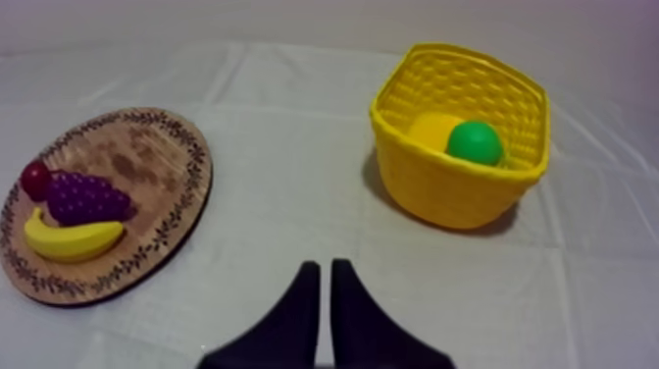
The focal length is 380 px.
<question>I want to know how far the pear at <475, 141> is from the spot at <634, 216>. I need it in centimeters.</question>
<answer>Roughly 27.6 centimetres.</answer>
<question>What is the depth value of the pear at <475, 141> in centimeters?</question>
<answer>Roughly 38.8 centimetres.</answer>
<question>How far away does the spot at <644, 38> sit from the point where this was shot in centimeters?</question>
<answer>Roughly 49.4 centimetres.</answer>
